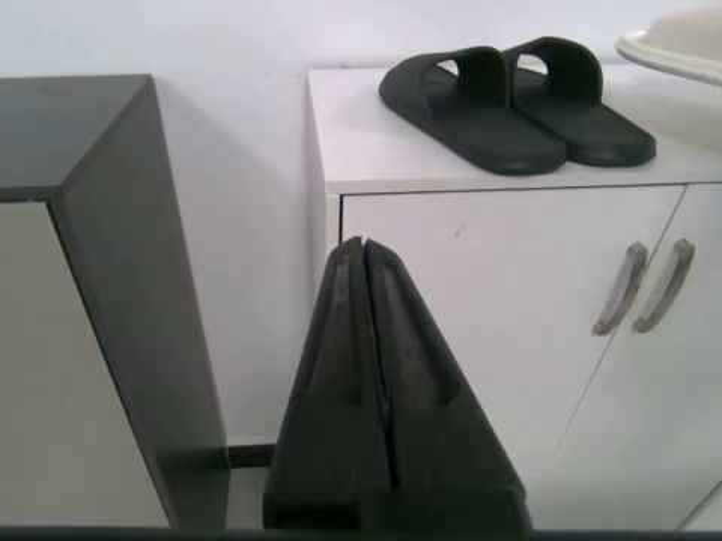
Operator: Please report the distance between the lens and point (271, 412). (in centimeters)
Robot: 79.3
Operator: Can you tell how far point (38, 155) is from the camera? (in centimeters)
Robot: 31.7
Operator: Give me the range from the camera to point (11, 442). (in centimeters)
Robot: 38.7
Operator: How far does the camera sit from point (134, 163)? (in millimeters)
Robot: 420
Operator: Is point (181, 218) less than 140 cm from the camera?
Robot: Yes
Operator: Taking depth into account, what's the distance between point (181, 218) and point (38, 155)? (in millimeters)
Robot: 265
